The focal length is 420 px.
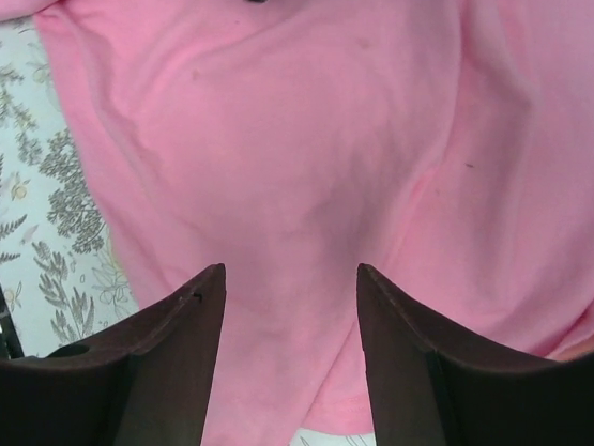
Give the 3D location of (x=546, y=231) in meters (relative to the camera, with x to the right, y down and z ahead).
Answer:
(0.144, 0.005, 0.242)

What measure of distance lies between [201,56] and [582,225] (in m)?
0.24

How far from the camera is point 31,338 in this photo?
0.952ft

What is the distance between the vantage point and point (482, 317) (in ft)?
0.82

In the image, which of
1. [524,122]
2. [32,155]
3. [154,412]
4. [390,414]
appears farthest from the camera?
[32,155]

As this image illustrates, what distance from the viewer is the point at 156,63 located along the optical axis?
0.845ft

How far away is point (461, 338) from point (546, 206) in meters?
0.20

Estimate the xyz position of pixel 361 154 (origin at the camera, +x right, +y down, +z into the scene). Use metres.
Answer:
(0.038, -0.040, 0.248)

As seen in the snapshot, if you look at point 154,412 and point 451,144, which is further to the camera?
point 451,144

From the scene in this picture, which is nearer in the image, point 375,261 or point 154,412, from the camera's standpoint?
point 154,412

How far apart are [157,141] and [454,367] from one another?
240 millimetres

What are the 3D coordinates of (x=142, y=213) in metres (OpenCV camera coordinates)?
(-0.099, -0.006, 0.267)

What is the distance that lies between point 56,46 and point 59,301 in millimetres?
166

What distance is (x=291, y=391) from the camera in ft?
0.83

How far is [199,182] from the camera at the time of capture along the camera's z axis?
0.861 feet

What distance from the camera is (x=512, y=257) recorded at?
243 millimetres

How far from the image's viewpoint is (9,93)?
27.3 cm

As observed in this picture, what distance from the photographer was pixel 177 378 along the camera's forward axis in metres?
0.09

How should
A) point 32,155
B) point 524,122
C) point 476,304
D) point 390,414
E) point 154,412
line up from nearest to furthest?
point 154,412
point 390,414
point 524,122
point 476,304
point 32,155

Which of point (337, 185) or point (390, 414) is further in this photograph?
point (337, 185)

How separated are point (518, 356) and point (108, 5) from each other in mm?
288

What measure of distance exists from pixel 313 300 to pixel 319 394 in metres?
0.06

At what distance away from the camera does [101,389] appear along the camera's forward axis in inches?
2.17
